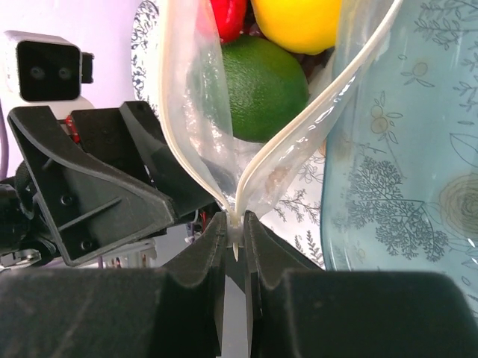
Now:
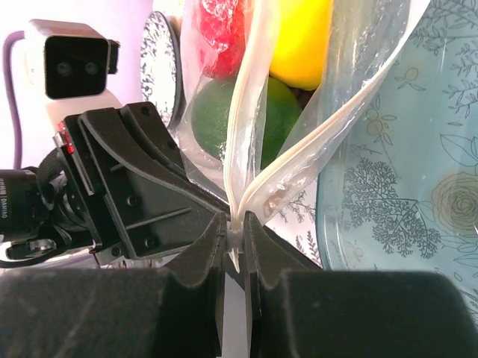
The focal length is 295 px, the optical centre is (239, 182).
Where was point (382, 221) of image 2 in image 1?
[386, 222]
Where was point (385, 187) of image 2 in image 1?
[389, 187]
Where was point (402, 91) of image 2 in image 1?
[409, 87]
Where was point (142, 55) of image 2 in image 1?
[132, 47]
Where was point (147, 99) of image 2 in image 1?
[139, 94]
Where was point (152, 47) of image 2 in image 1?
[143, 38]
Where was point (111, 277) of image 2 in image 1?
on the gripper
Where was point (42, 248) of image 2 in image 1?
[28, 257]
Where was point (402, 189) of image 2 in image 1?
[407, 190]
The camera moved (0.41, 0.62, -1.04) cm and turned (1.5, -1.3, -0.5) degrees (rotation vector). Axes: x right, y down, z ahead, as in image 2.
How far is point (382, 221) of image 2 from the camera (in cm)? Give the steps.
Same point in image 1: (386, 222)
Lens distortion: small
Without the rotation = (386, 222) rotated by (-1.5, 1.3, 0.5) degrees = (395, 232)
Parallax in x = 395 - 382 = 13 px
Pixels from centre = 395 - 239 = 156 px
Depth = (focal length × move right - pixels from centre × move ahead) / parallax = (295 × 0.41 - 156 × (-1.04)) / 13 = (120.95 - (-162.24)) / 13 = 283.19 / 13 = 21.8 cm
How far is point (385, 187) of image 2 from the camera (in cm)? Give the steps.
Same point in image 1: (389, 187)
Lens distortion: small
Without the rotation = (389, 187) rotated by (-1.5, 1.3, 0.5) degrees = (398, 196)
Parallax in x = 398 - 385 = 13 px
Pixels from centre = 398 - 239 = 159 px
Depth = (focal length × move right - pixels from centre × move ahead) / parallax = (295 × 0.41 - 159 × (-1.04)) / 13 = (120.95 - (-165.36)) / 13 = 286.31 / 13 = 22.0 cm
